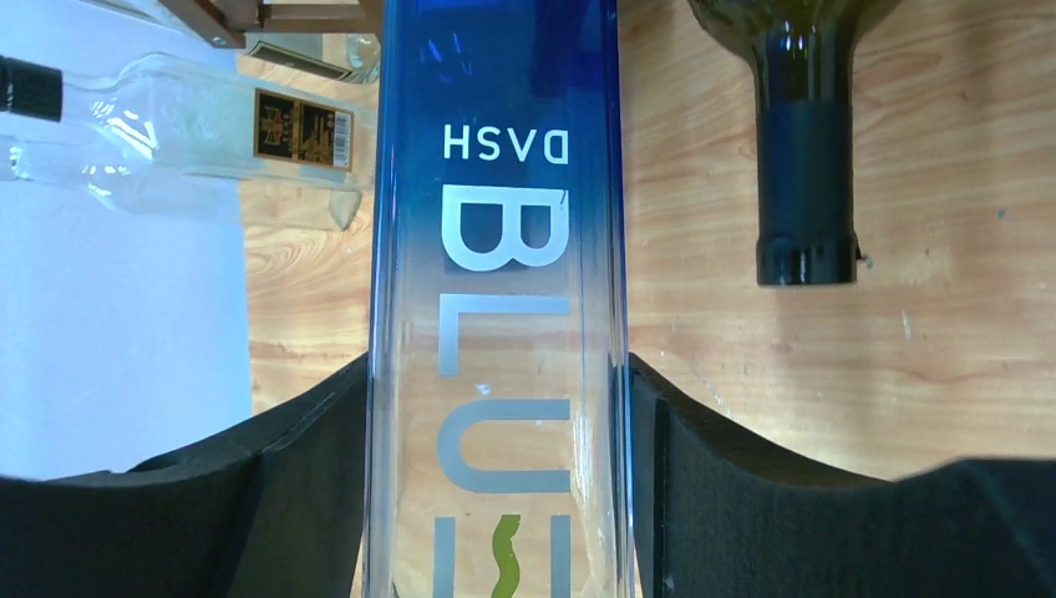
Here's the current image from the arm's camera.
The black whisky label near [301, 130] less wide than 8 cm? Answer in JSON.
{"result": true}

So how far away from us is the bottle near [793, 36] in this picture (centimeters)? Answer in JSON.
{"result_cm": 16.2}

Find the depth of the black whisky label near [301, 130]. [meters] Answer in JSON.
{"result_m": 0.374}

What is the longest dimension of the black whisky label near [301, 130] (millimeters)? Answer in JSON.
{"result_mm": 66}

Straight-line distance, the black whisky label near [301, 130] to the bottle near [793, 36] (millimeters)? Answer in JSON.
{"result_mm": 321}

